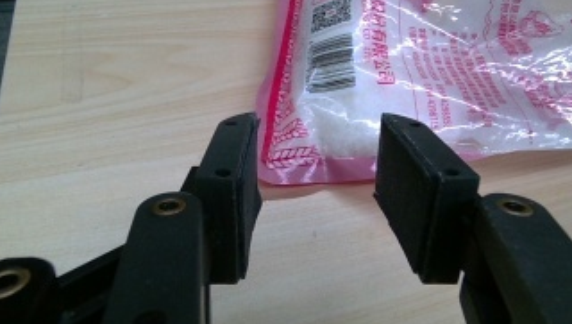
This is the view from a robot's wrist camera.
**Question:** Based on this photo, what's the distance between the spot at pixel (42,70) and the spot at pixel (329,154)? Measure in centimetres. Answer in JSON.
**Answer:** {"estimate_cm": 15.0}

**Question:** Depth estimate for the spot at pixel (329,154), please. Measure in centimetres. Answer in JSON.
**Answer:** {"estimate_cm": 16.6}

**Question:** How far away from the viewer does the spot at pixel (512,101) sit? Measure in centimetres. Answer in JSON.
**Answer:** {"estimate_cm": 16.2}

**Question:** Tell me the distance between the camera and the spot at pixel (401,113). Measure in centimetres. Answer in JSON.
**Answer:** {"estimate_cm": 16.1}

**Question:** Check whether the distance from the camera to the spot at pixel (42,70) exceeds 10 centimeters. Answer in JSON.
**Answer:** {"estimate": true}

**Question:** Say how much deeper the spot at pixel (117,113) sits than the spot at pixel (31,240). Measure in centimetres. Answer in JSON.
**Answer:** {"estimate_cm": 3.6}

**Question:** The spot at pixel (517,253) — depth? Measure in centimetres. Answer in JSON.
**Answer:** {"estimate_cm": 6.0}

